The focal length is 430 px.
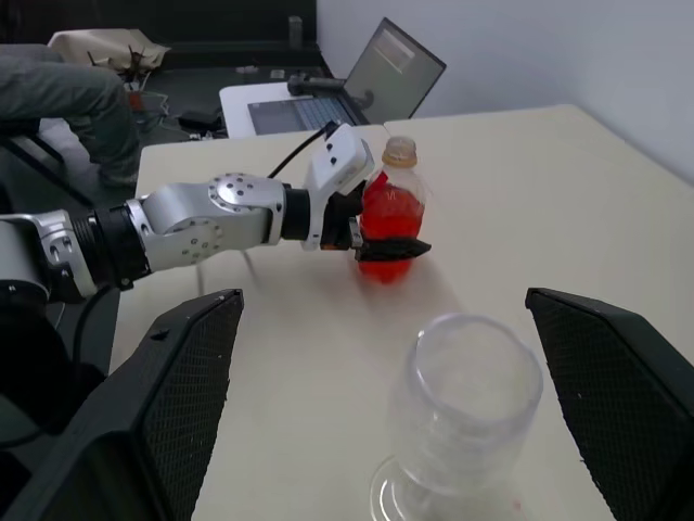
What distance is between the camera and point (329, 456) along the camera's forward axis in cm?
31.6

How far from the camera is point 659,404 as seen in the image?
62 mm

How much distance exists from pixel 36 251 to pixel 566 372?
1.102 ft

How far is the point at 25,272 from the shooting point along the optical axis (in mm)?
283

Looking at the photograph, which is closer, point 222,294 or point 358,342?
point 222,294

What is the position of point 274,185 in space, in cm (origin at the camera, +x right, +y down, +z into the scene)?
(-5.8, -6.4, 37.0)

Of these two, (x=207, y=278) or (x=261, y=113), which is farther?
(x=261, y=113)

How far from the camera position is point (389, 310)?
0.419 metres

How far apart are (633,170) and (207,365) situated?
0.725 m

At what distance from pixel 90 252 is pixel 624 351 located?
1.106ft

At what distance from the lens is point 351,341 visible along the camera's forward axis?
391mm

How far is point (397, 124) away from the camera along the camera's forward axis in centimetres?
70.0

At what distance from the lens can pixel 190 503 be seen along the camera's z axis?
2.81 inches

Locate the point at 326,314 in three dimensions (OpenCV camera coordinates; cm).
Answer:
(-1.4, 5.3, 41.3)

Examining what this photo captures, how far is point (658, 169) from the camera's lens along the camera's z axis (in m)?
0.627

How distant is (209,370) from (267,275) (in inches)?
14.45

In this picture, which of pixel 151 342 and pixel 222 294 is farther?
pixel 222 294

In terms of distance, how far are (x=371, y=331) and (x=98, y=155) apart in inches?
61.39

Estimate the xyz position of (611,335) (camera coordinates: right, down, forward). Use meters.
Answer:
(0.047, 0.013, 0.074)

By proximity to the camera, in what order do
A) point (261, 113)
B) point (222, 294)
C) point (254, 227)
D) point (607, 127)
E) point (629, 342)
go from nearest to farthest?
point (629, 342) < point (222, 294) < point (254, 227) < point (607, 127) < point (261, 113)

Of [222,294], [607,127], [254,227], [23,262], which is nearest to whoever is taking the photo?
[222,294]

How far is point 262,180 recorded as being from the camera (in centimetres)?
36.8

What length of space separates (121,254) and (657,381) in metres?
0.338
